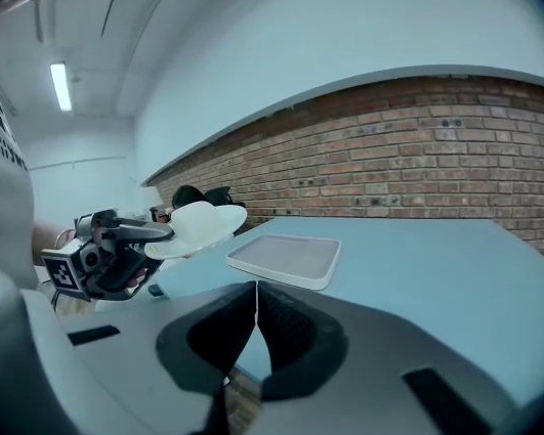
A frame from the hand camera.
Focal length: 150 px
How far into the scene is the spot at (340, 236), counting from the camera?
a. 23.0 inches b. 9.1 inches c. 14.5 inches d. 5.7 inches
a.
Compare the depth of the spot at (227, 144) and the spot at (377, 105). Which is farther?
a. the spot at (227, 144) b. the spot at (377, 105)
a.
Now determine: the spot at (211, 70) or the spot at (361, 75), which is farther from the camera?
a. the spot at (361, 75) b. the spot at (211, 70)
b.
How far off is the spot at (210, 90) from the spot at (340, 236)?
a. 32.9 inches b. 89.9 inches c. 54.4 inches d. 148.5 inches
c.
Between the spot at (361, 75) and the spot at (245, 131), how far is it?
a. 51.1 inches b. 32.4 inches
b.
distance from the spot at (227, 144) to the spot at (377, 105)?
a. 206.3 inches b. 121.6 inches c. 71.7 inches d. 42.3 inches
d.
